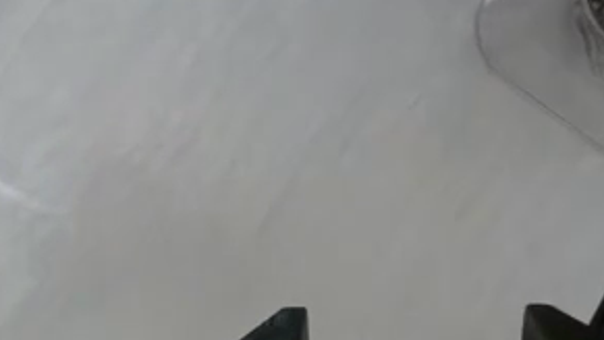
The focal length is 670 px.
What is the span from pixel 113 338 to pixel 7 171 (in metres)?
0.090

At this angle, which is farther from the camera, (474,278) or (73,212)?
(474,278)

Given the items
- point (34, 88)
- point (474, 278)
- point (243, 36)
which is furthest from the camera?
point (474, 278)

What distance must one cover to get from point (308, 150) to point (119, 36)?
104mm

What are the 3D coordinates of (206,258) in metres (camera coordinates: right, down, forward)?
(-0.046, 0.043, 0.329)

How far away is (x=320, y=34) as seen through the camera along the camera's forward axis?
348 mm

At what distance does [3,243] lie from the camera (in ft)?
1.000

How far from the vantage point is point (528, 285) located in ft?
1.238

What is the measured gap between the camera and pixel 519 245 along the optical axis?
1.234 feet

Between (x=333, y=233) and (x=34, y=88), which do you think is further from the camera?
(x=333, y=233)

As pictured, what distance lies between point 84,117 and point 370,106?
0.462ft

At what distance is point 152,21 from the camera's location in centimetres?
32.5

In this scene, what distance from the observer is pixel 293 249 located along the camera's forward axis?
34.1cm

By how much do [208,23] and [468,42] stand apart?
14.1 cm

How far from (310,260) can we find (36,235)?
130 mm

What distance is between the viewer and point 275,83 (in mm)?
341

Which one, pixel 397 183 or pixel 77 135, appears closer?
pixel 77 135

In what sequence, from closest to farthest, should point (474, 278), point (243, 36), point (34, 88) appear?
1. point (34, 88)
2. point (243, 36)
3. point (474, 278)

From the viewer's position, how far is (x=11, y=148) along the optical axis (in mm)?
307

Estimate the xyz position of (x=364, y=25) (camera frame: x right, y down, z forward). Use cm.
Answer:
(3.3, -7.4, 35.4)

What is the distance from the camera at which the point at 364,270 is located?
35.1 cm

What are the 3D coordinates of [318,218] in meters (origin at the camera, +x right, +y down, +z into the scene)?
(0.009, 0.025, 0.345)

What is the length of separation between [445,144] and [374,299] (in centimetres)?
9.3
